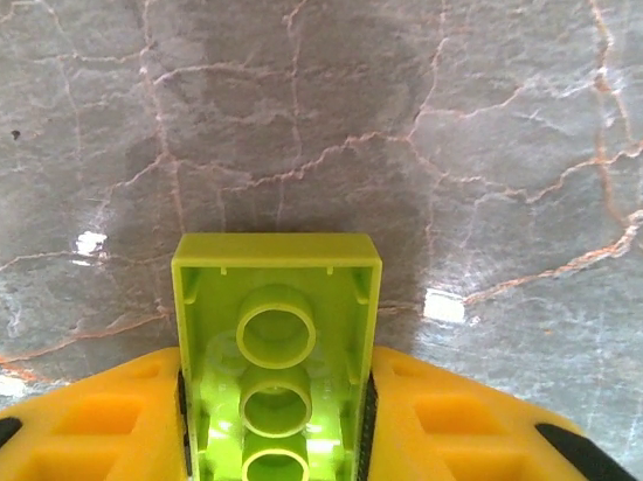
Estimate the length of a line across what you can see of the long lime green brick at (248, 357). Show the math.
True span ≈ 3.1 cm
Endpoints: (181, 357), (370, 357)
Span in the image = 370 - 181 = 189 px
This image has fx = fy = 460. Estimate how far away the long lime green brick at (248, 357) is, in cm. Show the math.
Depth = focal length * true span / span in the image = 460 * 3.1 / 189 = 7.5 cm
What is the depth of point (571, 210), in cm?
8.1
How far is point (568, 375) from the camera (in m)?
0.095
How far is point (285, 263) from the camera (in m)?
0.073
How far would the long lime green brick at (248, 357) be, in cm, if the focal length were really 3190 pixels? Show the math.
Depth = focal length * true span / span in the image = 3190 * 3.1 / 189 = 52.3 cm
